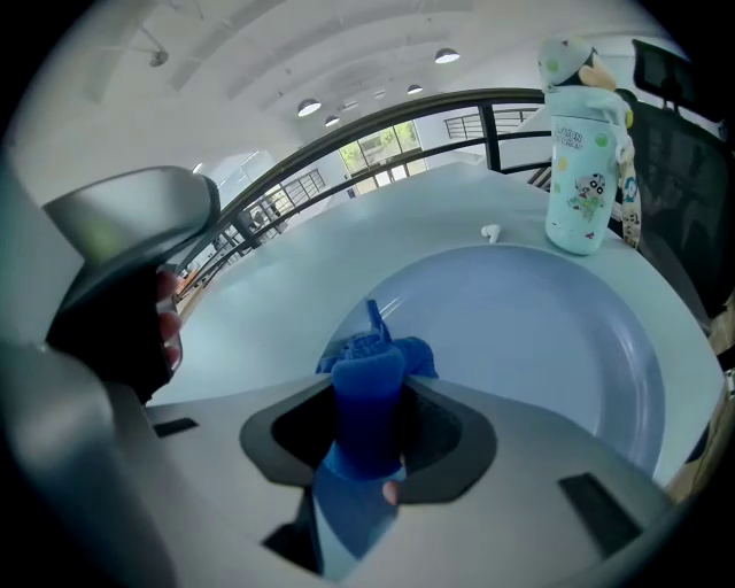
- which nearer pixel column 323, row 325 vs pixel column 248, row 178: pixel column 323, row 325
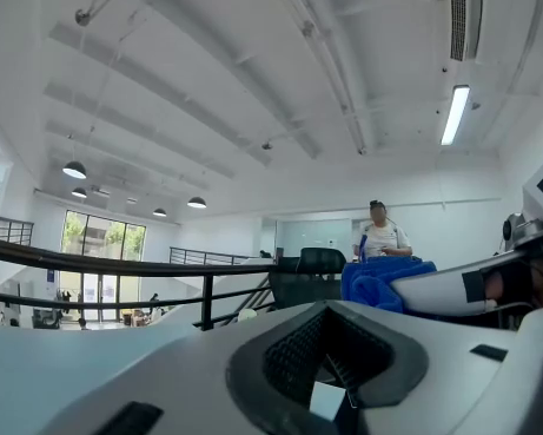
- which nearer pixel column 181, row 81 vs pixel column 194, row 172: pixel column 181, row 81
